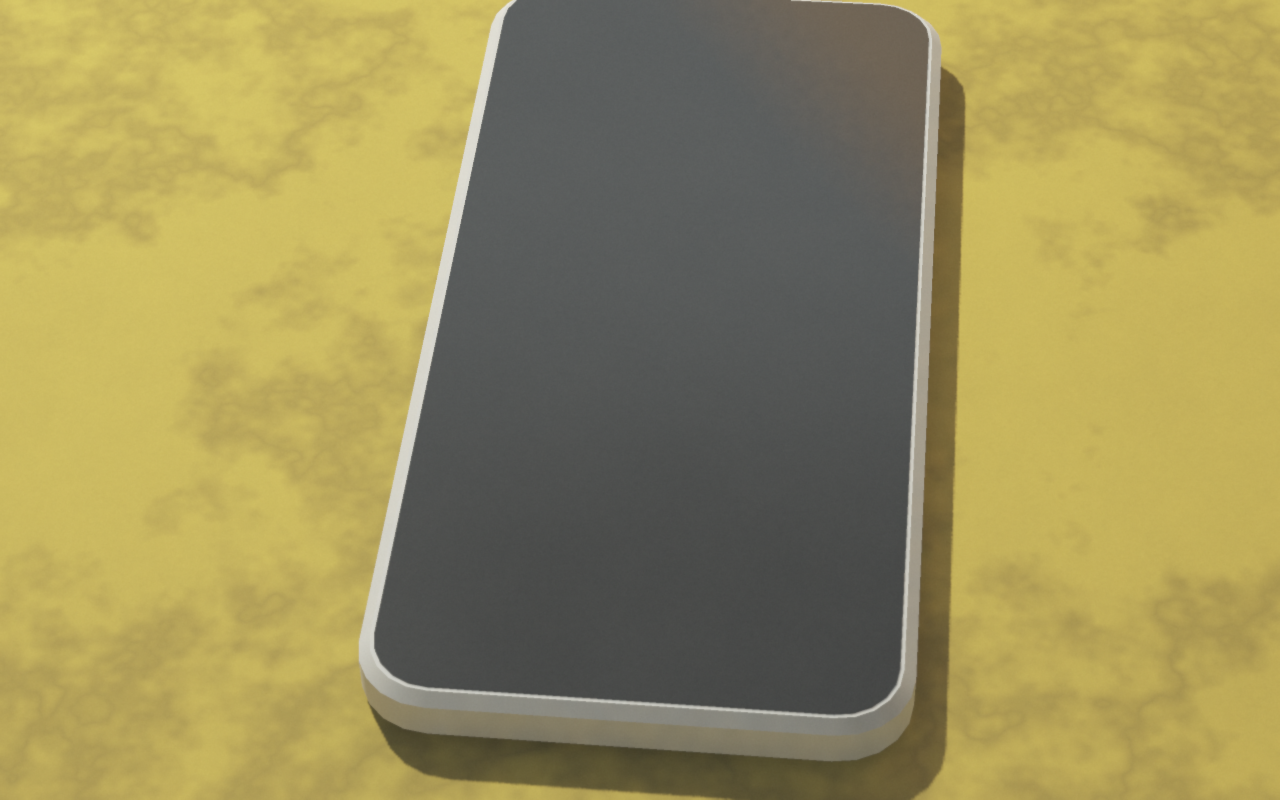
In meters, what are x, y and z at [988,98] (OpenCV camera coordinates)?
(0.053, -0.046, 0.442)

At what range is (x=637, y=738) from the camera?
35.3 cm

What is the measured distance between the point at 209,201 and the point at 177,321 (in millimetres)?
26

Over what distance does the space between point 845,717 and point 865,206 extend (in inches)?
3.63

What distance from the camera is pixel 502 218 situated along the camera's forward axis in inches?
16.23

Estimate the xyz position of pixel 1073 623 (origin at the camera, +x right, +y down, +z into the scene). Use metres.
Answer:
(0.055, 0.028, 0.369)

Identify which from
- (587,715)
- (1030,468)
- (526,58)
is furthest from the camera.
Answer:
(526,58)

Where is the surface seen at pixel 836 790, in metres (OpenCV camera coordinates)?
(0.024, 0.047, 0.351)

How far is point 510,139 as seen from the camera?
42.4cm

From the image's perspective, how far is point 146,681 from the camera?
364 millimetres

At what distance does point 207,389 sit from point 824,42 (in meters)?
0.109

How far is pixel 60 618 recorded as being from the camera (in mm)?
372

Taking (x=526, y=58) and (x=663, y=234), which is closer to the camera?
(x=663, y=234)

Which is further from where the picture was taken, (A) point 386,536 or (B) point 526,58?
(B) point 526,58

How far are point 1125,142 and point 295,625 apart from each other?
0.489 ft

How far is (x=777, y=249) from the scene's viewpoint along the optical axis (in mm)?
407

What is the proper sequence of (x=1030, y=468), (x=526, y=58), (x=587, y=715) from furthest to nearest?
(x=526, y=58)
(x=1030, y=468)
(x=587, y=715)

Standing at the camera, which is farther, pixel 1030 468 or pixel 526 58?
pixel 526 58

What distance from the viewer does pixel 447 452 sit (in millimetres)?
380

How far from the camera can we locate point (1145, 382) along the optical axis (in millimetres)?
399

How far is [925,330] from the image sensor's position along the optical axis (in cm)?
39.6

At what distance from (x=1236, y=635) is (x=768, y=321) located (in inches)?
3.01

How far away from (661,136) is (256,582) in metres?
0.095
